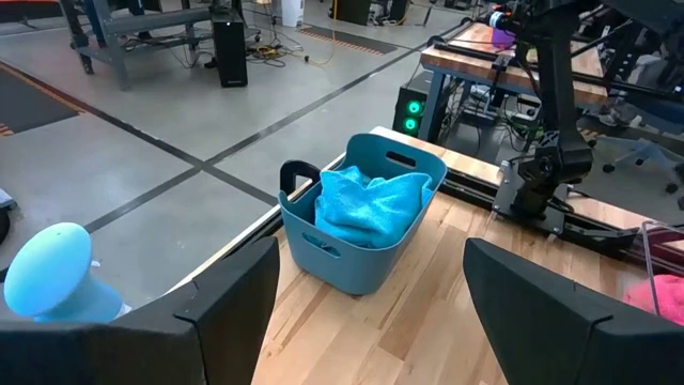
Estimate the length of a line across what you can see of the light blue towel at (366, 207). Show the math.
Actual size ≈ 16.4 cm
Opposite edges: (315, 202), (418, 213)
Apparent size = sqrt((418 - 315)^2 + (213 - 202)^2) = 104 px
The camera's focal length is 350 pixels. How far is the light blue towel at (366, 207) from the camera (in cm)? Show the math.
Distance = focal length * actual size / apparent size = 350 * 16.4 / 104 = 55.2 cm
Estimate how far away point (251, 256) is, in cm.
8.8
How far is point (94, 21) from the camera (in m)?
2.96
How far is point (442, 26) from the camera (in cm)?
576.2
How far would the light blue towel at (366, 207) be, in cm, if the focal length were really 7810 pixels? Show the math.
Distance = focal length * actual size / apparent size = 7810 * 16.4 / 104 = 1231.6 cm
